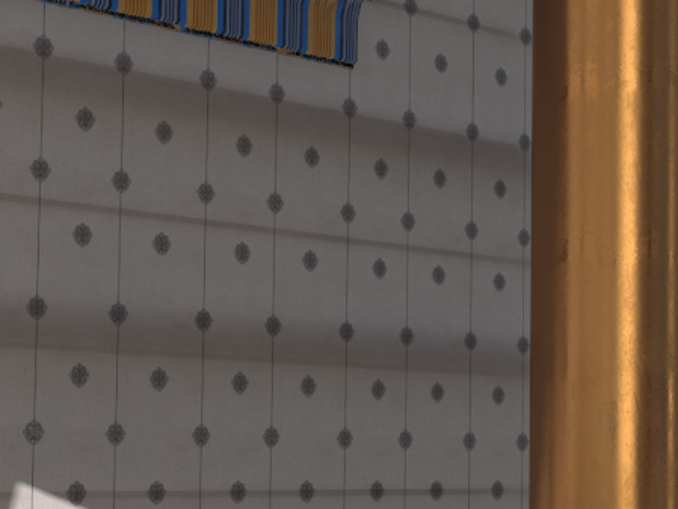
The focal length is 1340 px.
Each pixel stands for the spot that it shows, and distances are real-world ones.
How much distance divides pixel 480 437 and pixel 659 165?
217cm

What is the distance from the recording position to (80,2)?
4.75 metres

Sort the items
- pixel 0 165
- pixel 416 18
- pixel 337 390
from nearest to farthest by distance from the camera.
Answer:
pixel 0 165
pixel 337 390
pixel 416 18

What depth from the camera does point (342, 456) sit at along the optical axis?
17.3 feet

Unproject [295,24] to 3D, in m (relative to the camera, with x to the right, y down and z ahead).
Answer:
(-0.17, -0.88, 5.27)

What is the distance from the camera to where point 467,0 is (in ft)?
19.4

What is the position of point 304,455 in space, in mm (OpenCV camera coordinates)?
(-135, 779, 5155)

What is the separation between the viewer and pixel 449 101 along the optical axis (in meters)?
5.79

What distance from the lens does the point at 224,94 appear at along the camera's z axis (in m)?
5.12

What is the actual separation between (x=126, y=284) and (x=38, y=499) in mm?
823

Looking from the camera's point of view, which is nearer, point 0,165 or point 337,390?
point 0,165

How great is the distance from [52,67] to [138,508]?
5.16 feet

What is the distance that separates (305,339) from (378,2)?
4.74 feet

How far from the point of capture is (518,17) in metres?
6.09

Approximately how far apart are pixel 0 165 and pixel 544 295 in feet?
6.25

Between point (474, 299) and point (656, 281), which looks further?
point (474, 299)

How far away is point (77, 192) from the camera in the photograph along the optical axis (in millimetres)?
4712

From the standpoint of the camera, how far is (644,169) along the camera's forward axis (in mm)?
3799

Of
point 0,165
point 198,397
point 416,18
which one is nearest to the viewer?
point 0,165

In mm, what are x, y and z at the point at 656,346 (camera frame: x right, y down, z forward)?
(881, 257, 3735)

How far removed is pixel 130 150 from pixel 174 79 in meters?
0.33

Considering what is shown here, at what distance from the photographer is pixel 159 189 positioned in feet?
16.1

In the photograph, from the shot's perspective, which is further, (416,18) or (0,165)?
(416,18)
